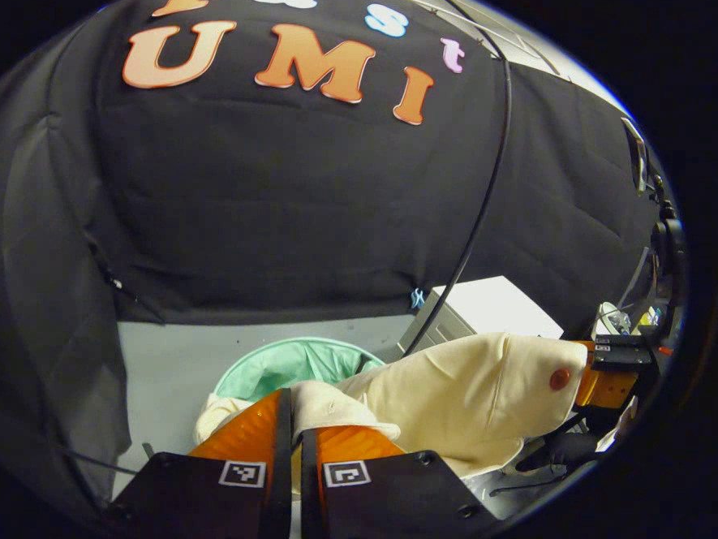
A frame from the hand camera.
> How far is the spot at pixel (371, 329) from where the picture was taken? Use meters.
~1.375 meters
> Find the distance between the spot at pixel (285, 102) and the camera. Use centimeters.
~57.2 centimeters
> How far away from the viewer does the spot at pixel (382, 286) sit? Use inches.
~50.2 inches
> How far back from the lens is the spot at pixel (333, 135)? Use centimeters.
~70.7 centimeters
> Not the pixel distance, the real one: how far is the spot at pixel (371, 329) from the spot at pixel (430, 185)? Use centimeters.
~87.2 centimeters
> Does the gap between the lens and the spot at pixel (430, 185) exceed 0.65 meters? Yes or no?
yes
